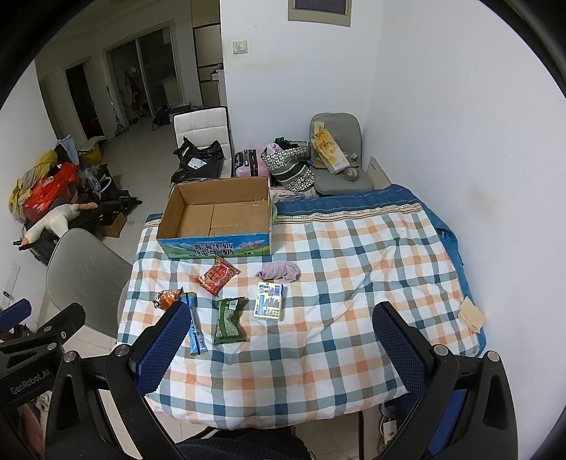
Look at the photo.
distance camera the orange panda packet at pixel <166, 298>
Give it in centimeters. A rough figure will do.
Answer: 52cm.
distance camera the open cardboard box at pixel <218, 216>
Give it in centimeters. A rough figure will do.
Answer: 75cm.
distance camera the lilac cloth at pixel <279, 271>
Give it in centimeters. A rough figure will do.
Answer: 61cm.
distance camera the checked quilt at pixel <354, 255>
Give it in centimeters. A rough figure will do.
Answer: 65cm.
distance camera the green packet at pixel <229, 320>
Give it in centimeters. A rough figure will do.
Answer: 49cm.
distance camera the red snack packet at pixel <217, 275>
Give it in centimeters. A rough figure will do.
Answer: 59cm.
